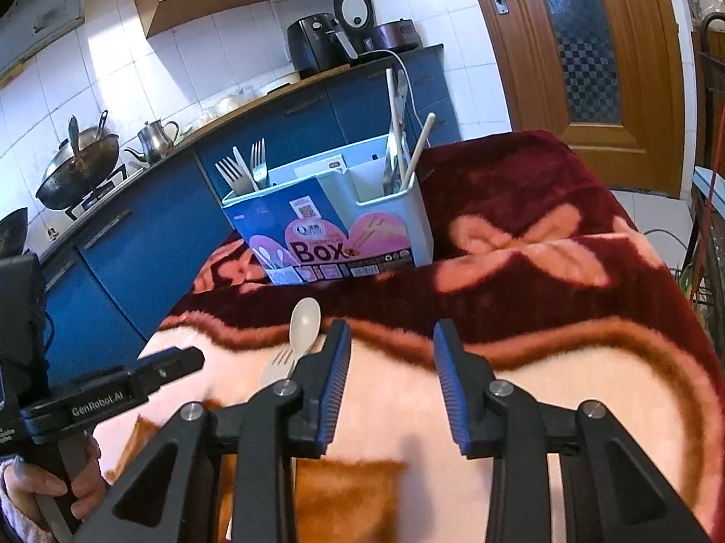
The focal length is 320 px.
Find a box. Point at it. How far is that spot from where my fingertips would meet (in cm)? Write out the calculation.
Where the fingertips would meet: at (392, 335), depth ≈ 12.9 cm
Box: at (324, 221), depth ≈ 26.6 cm
Ahead = object depth - fingertip depth = 26.6 - 12.9 = 13.7 cm
Right of the fingertips ≈ -5.7 cm
Down from the fingertips ≈ -5.9 cm
Distance = √(ahead² + right² + down²) = √(13.7² + (-5.7)² + (-5.9)²) = 16.0 cm
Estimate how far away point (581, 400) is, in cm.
13.9
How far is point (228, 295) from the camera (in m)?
0.35
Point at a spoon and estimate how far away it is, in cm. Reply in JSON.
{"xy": [304, 328], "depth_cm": 25.2}
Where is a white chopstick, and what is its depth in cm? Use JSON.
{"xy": [431, 118], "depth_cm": 20.0}
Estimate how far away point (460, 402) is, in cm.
7.9
